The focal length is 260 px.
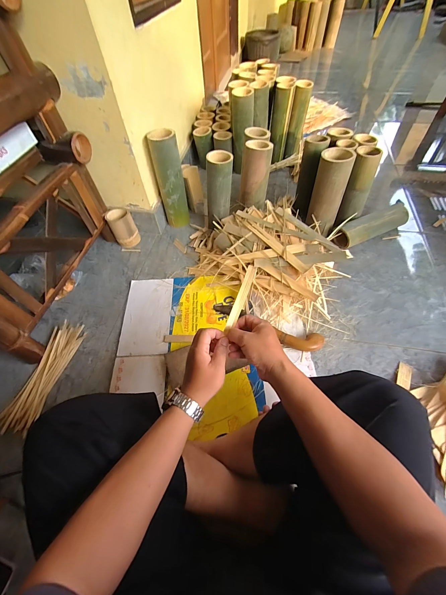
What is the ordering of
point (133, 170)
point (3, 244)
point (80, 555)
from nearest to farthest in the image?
point (80, 555) → point (3, 244) → point (133, 170)

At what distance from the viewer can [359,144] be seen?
2.745 feet

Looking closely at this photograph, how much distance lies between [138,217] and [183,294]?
390 mm

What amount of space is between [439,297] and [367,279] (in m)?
0.211

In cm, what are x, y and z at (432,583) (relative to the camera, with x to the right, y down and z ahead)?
(17.8, 24.3, 21.7)

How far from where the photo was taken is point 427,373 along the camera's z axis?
65.9 centimetres

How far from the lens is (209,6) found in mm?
1578

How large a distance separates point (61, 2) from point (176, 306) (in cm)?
74.1

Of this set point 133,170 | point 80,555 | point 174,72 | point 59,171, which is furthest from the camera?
point 174,72

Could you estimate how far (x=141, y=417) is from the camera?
0.453 meters

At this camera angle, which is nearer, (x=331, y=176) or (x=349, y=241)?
(x=331, y=176)

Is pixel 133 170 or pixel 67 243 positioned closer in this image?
pixel 67 243

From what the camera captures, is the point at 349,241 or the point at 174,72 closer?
the point at 349,241

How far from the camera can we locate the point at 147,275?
912mm

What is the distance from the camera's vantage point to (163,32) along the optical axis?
0.875 m

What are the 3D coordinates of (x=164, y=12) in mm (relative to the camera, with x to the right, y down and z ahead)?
(-199, -968, 872)

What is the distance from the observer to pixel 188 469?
0.440 metres

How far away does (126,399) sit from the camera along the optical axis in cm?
48.0

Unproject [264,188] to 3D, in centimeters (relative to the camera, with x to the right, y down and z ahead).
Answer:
(14.8, -39.4, 92.3)

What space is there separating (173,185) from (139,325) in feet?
1.675

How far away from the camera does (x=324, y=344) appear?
28.54 inches

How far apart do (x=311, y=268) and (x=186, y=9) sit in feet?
3.937

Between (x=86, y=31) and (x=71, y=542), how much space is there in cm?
92.9
